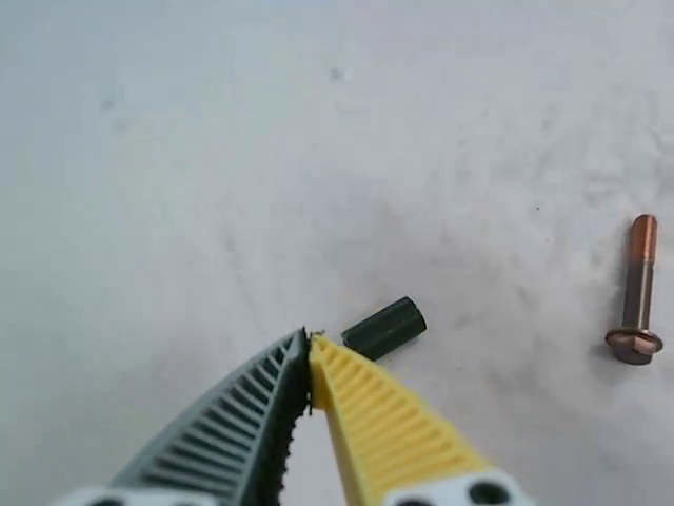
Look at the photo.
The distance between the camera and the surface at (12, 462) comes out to 0.20m.
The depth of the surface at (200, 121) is 0.29m.
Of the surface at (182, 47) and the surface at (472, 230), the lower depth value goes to the surface at (472, 230).
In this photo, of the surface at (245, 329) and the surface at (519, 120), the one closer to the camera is the surface at (245, 329).
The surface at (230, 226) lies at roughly 0.25m from the camera.
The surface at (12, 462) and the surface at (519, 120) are 0.31m apart.
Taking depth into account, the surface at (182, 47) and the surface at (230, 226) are 0.15m apart.
